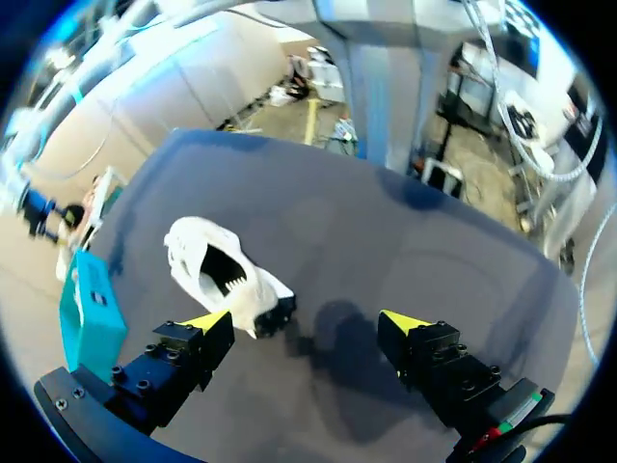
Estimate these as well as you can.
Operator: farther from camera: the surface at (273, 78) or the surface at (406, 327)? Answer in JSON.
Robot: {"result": "surface at (273, 78)"}
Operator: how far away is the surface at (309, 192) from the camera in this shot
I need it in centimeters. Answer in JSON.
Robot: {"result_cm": 38.3}
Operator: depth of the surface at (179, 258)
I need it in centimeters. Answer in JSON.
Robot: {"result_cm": 25.9}
